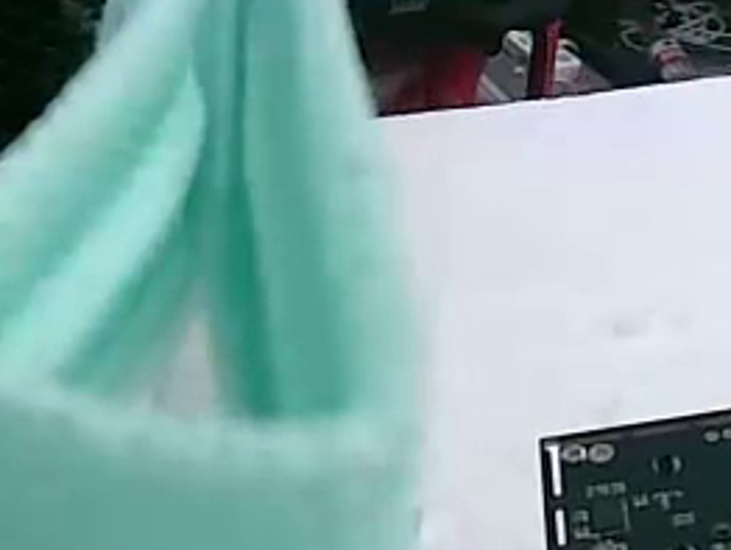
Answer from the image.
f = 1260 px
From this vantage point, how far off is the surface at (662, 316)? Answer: 43 centimeters.
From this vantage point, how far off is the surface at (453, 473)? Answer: 36 centimeters.
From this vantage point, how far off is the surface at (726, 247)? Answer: 47 centimeters.
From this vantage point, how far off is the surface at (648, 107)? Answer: 55 centimeters.
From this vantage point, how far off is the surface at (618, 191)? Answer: 49 centimeters.
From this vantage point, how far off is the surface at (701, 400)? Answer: 40 centimeters.
